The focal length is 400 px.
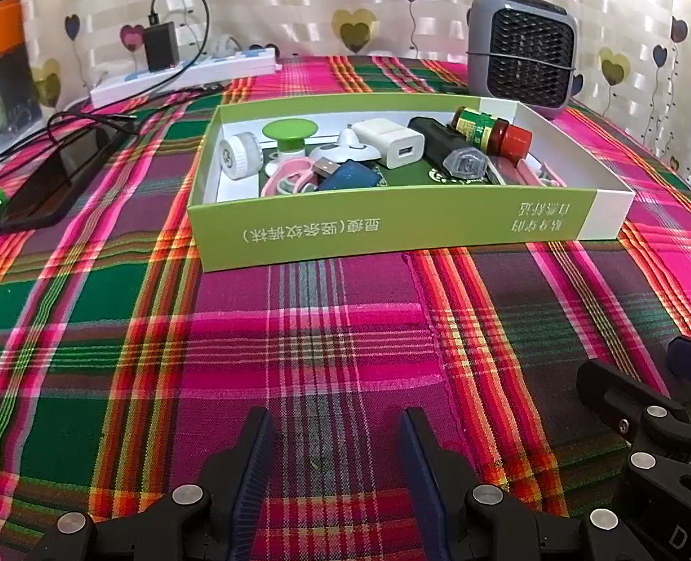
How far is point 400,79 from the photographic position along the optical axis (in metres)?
0.441

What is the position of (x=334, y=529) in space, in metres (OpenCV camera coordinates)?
(-0.003, 0.070, 0.097)

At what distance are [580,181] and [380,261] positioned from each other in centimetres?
16.3

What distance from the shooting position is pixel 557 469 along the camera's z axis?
109 mm

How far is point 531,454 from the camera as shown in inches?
4.48

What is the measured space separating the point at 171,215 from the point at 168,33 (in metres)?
0.366

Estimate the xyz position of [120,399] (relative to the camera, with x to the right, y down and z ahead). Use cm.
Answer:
(-8.3, 4.3, 12.5)

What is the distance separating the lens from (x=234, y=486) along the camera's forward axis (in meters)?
0.076

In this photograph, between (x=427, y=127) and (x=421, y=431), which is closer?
(x=421, y=431)

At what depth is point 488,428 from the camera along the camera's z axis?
12.1 centimetres

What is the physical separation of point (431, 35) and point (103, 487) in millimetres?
658

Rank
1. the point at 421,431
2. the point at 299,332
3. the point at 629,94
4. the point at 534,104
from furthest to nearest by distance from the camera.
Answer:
the point at 629,94 → the point at 534,104 → the point at 299,332 → the point at 421,431

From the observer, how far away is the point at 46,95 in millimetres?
392

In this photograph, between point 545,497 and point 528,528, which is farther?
point 545,497

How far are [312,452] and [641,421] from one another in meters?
0.102

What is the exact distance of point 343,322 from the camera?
0.509 feet

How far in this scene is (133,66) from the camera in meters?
0.496

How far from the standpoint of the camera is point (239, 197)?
219 mm

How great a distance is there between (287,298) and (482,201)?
0.320 ft

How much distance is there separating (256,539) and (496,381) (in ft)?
0.324

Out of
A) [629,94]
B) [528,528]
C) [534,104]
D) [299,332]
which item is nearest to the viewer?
[528,528]

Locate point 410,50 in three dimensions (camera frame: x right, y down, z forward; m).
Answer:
(0.103, -0.363, 0.546)

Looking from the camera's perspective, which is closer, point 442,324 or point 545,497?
point 545,497
